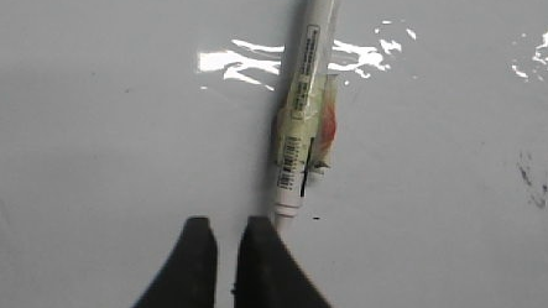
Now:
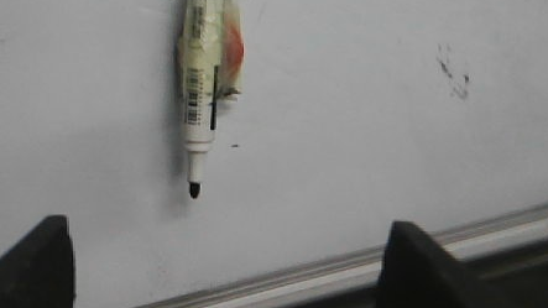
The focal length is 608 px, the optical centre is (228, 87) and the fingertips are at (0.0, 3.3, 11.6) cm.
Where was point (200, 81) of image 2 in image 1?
[296, 149]
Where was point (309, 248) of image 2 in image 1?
out of view
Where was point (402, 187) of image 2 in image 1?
[474, 288]
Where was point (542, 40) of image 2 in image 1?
out of view
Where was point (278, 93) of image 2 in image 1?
[363, 174]
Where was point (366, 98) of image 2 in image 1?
[445, 192]
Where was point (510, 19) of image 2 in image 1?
out of view
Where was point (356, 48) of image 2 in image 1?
[440, 143]
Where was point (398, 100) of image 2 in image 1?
[477, 199]
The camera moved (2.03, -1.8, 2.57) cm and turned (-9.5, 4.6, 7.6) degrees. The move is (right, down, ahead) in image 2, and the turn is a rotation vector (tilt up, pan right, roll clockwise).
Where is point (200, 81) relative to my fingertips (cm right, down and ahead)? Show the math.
Match in image 1: (296, 149)
Lens distortion: small
Corrected for the turn = (296, 149) rotated by (9.5, -4.6, -7.6) degrees = (248, 42)
Parallax in x = 248 − 200 = 48 px
Pixels from centre = 248 − 228 = 20 px
Depth = (focal length × move right − pixels from centre × move ahead) / parallax = (608 × 2.03 − 20 × 2.57) / 48 = (1234.24 − 51.4) / 48 = 1182.84 / 48 = 24.6 cm
Right of the camera = (x − centre x) × depth / focal length = (200 − 228) × 24.6 / 608 = -1.1 cm
Down from the camera = (y − centre y) × depth / focal length = (81 − 87) × 24.6 / 608 = -0.2 cm
From the fingertips = (right, down, depth) − fingertips = (-1.1, -0.2, 24.6) − (0.0, 3.3, 11.6) = (-1.1, -3.5, 13.0) cm
Between the fingers? no
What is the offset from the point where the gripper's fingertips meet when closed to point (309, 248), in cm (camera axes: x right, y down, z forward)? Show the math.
Match in image 1: out of view, so can't triangulate
Depth ≈ 30.8 cm
Right of the camera = (x − centre x) × depth / focal length = (309 − 228) × 30.8 / 608 = 4.1 cm
Down from the camera = (y − centre y) × depth / focal length = (248 − 87) × 30.8 / 608 = 8.2 cm
From the fingertips = (right, down, depth) − fingertips = (4.1, 8.2, 30.8) − (0.0, 3.3, 11.6) = (4.1, 4.9, 19.2) cm
Between the fingers? no
